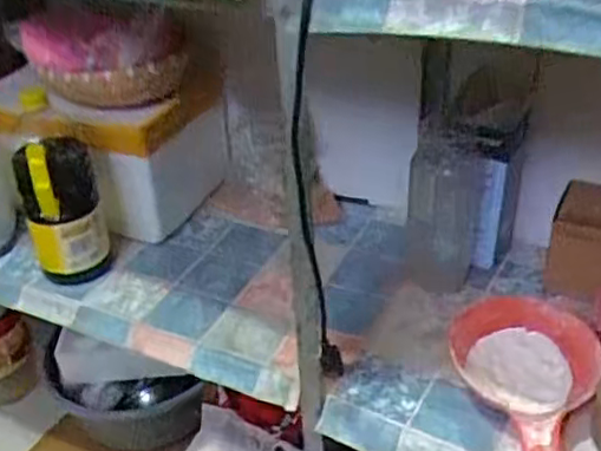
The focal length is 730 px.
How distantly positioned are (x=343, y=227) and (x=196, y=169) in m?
0.243

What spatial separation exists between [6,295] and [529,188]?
2.557ft

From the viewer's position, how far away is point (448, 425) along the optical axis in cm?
82.9

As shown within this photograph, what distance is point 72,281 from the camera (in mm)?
1051

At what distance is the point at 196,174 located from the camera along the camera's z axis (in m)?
1.132

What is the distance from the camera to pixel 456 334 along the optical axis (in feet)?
2.937

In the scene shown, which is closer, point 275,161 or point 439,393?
point 439,393

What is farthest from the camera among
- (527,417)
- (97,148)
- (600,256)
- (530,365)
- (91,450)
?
(91,450)

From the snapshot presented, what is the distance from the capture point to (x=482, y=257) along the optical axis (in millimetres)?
1093

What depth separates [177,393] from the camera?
1.273 metres

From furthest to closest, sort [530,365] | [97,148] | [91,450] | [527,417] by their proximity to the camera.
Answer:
[91,450] > [97,148] > [530,365] > [527,417]

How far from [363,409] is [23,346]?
2.565 feet

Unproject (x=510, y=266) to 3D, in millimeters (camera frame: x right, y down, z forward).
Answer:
(310, 60, 1082)

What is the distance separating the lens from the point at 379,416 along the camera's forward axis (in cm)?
84.4

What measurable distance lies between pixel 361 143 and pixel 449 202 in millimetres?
196

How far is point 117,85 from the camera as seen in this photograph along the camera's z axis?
103.0 centimetres

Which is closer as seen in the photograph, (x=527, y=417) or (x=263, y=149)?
(x=527, y=417)

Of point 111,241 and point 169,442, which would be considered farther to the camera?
point 169,442

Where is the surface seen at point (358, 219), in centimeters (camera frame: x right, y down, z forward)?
(9.3, -1.0, 118.0)

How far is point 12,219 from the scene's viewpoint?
110.9cm

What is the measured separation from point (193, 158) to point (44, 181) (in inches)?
9.16

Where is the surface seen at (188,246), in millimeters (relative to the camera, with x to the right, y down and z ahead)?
(-171, 32, 1119)

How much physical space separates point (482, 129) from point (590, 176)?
0.224 m
